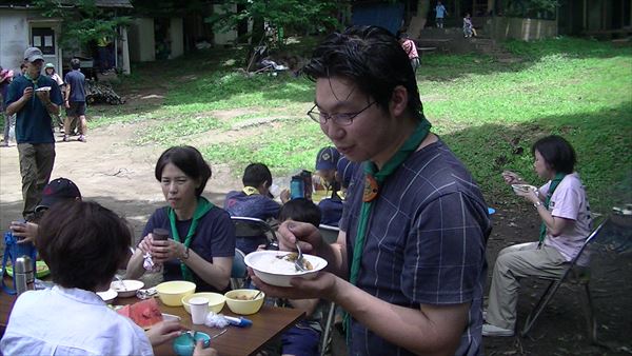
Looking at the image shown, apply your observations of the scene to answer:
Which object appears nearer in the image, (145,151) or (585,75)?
(145,151)

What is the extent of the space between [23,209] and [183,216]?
547cm

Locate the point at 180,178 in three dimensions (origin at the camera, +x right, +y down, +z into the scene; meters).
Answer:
(-0.71, 0.00, 3.51)

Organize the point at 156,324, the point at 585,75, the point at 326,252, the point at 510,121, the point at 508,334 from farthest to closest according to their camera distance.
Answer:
1. the point at 585,75
2. the point at 510,121
3. the point at 508,334
4. the point at 156,324
5. the point at 326,252

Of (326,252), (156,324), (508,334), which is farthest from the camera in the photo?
(508,334)

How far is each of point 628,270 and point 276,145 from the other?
7.21 meters

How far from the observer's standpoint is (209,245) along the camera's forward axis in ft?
11.4

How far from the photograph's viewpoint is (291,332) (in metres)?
3.63

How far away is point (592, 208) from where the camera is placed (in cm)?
751

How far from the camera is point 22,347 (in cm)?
204

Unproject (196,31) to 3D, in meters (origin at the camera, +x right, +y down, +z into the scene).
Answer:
(-5.22, -6.42, 29.31)

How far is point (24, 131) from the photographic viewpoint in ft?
25.1

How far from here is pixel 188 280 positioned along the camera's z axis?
11.1 feet

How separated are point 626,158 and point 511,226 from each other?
9.19 ft

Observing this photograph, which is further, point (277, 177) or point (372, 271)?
point (277, 177)

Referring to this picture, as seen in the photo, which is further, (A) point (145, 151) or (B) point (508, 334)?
(A) point (145, 151)

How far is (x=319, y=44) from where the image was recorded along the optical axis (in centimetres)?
179

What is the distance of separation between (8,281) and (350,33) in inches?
98.7

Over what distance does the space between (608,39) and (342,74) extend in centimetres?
2846

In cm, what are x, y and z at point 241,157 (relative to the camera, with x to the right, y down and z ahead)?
(-123, -34, 1109)

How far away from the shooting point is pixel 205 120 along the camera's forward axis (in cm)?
1439

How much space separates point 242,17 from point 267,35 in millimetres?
1537

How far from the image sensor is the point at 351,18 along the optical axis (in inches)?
1076
